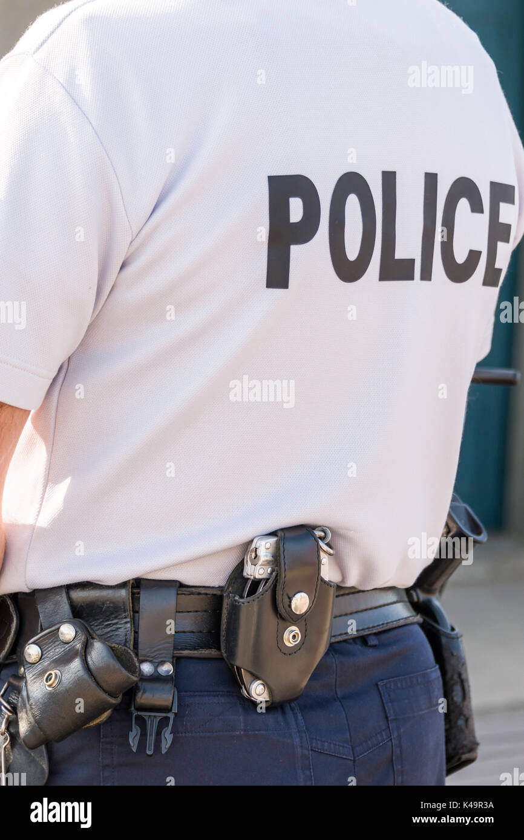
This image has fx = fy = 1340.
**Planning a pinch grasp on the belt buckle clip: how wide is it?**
4.4 cm

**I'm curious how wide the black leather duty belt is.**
5.8 cm

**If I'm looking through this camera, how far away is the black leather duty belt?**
114.7 cm

